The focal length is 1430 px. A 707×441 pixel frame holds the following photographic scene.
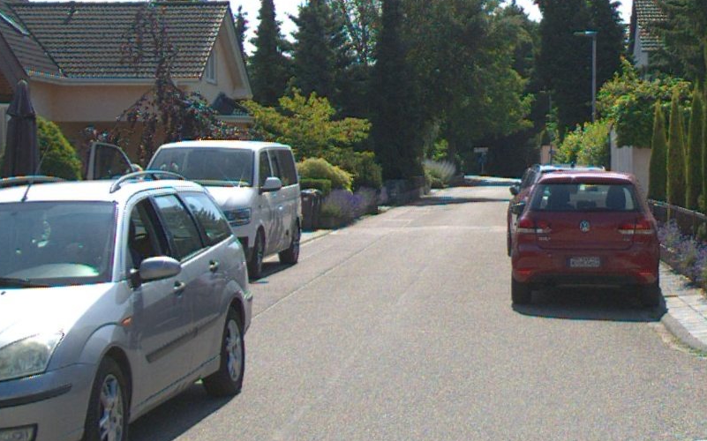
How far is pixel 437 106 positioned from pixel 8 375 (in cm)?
6033

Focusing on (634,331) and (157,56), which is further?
(157,56)

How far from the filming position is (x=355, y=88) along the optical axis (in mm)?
60528

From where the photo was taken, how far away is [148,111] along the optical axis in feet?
144

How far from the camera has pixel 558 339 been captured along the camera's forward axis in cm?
1303

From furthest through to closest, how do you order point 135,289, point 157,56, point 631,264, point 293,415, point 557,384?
point 157,56 > point 631,264 > point 557,384 > point 293,415 > point 135,289

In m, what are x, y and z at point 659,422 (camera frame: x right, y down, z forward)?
(1.89, 1.20, 8.70)

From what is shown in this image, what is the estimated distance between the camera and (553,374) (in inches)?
426

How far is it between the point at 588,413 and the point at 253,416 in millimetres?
2140

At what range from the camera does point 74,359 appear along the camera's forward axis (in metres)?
7.65

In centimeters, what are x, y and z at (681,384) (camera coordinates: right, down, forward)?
(241, 116, 1034)

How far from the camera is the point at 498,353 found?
39.5 ft

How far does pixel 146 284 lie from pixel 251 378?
219 centimetres

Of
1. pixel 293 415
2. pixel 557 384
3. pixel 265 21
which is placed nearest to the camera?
pixel 293 415

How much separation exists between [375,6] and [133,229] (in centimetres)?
5751

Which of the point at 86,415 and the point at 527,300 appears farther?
the point at 527,300

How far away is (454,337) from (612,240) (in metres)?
3.37

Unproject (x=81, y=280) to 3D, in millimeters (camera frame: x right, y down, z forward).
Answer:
(-1546, 324, 8434)

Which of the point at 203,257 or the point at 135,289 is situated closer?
the point at 135,289

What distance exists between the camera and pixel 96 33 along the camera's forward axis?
151ft

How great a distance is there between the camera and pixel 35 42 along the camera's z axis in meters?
45.5

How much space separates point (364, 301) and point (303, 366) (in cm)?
543

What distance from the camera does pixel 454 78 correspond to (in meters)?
67.0
